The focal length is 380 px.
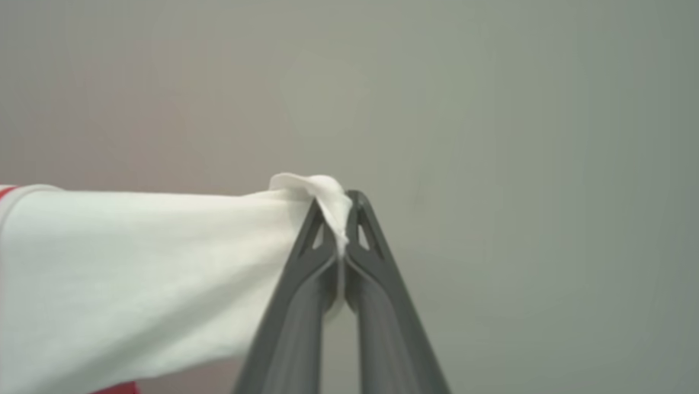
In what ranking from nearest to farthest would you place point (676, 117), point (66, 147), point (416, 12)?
1. point (416, 12)
2. point (676, 117)
3. point (66, 147)

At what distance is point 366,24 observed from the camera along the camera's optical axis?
22.6 centimetres

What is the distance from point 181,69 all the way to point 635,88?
302mm

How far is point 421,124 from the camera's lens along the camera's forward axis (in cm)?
25.3

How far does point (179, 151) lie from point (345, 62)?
14.8 centimetres

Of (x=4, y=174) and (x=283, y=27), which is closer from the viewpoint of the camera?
(x=283, y=27)

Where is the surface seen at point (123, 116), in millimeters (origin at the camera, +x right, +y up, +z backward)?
(-173, 61, -270)

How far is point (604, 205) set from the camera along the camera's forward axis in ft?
0.880

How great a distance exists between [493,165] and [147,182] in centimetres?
25.5

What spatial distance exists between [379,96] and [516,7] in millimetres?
100

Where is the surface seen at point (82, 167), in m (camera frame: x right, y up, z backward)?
(-0.208, 0.022, -0.276)

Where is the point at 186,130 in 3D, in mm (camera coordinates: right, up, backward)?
(-127, 52, -281)

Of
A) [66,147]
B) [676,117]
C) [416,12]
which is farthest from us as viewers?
[66,147]

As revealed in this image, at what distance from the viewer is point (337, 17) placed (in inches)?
8.80

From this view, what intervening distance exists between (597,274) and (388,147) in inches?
7.61

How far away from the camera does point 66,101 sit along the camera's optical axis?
262mm

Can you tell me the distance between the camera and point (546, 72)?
0.234 meters

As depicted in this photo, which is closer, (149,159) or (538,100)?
(538,100)

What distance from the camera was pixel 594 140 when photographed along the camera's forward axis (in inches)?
9.80

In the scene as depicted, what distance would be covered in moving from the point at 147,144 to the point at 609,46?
0.336 meters

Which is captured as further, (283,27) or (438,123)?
(438,123)

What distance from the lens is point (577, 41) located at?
0.236 meters

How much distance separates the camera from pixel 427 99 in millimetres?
247
